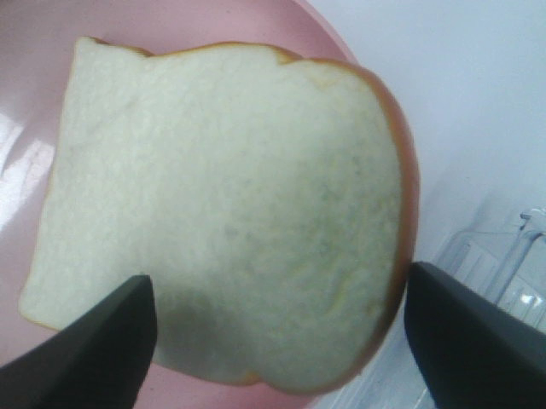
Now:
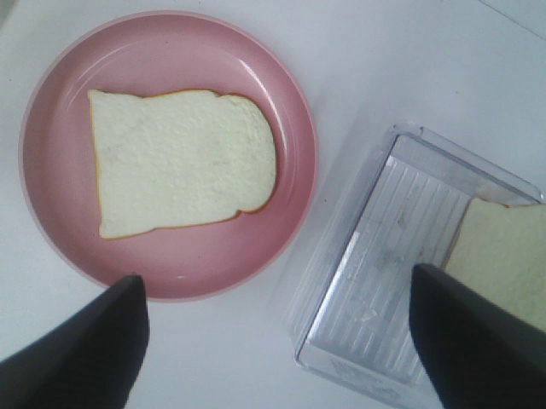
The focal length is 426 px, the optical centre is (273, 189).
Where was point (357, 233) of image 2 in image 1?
hidden
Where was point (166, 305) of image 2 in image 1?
out of view
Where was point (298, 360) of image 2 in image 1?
out of view
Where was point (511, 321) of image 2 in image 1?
on the gripper
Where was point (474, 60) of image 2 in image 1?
out of view
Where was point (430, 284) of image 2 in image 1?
on the gripper
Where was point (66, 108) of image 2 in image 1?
out of view
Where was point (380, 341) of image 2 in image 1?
out of view
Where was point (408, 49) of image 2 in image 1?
[540, 91]
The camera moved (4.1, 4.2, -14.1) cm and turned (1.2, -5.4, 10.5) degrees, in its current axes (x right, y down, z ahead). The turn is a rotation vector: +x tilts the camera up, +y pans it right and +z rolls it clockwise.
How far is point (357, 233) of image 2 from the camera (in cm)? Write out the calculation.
In image 1: hidden, so can't triangulate
Depth ≈ 35.5 cm
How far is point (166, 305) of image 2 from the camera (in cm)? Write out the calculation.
In image 1: out of view, so can't triangulate
Depth ≈ 32.6 cm
